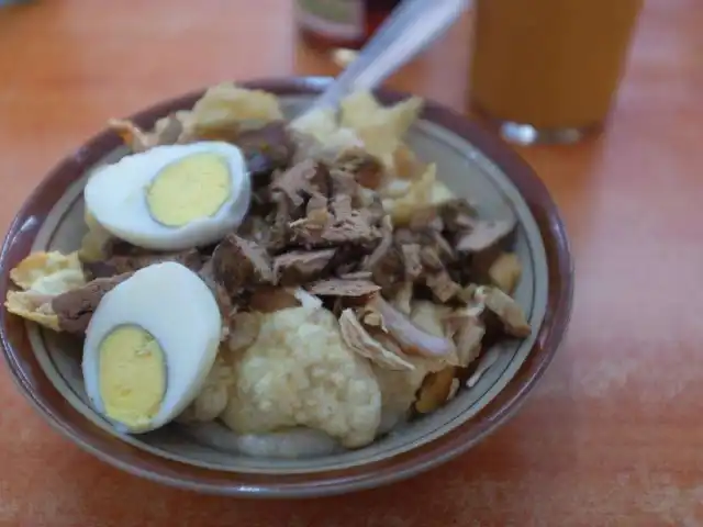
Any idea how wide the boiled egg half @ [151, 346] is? 39 millimeters.
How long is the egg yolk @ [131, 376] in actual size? 31 millimeters.
